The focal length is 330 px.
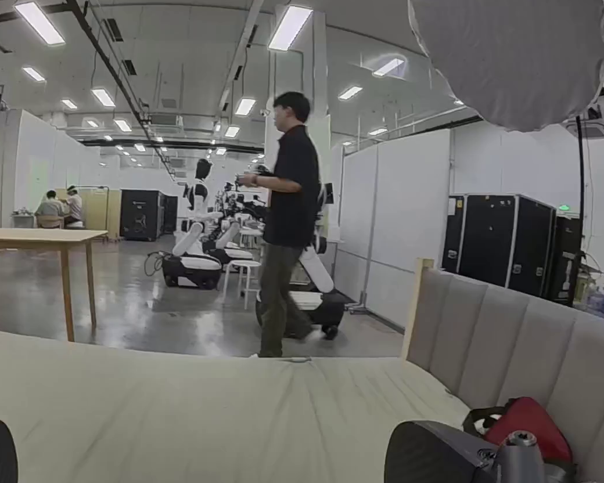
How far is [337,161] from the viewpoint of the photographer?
14.393 feet

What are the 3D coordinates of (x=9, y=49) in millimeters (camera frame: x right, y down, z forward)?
(-6615, -5101, 4910)

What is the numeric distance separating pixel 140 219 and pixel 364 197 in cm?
567.5

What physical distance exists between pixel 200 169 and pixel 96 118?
212.17 inches

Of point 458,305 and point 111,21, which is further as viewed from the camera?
point 111,21

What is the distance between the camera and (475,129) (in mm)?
7347

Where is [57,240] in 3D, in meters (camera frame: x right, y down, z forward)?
(-1.299, -0.029, 1.432)

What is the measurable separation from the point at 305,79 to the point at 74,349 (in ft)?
20.34

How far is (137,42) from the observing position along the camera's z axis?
6121 millimetres

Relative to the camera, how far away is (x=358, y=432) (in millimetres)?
699

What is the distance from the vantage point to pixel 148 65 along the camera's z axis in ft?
23.66

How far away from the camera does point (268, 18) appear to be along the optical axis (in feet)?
19.24

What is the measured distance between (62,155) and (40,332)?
6674mm

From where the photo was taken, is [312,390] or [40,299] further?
[40,299]

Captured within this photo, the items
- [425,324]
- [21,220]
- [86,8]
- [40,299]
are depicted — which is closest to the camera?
[425,324]

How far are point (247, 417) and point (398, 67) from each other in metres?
8.68

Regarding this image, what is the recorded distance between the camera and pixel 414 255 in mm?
2884

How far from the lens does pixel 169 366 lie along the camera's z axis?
0.89 metres

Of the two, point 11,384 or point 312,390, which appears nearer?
point 11,384

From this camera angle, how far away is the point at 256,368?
0.98 metres

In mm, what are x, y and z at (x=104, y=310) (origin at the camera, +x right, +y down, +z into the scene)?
(-1761, 622, 2543)

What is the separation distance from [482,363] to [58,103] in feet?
31.02

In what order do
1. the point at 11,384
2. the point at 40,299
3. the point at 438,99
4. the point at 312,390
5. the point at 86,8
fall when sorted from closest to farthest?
the point at 11,384
the point at 312,390
the point at 40,299
the point at 86,8
the point at 438,99
